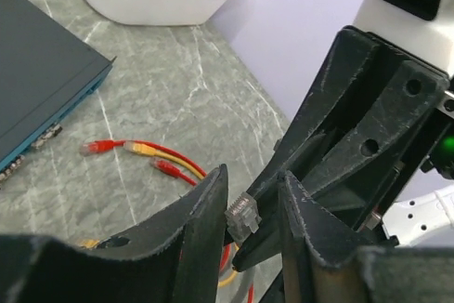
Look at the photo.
I'm about to grab the plug. How wide is it? Measure in millimeters. Roughly is fine. Tell me briefly.
Answer: Approximately 15 millimeters.
How far away from the viewer does the plug sit? Measure in millimeters. Roughly is fine. Tell me briefly.
Answer: Maybe 150 millimeters.
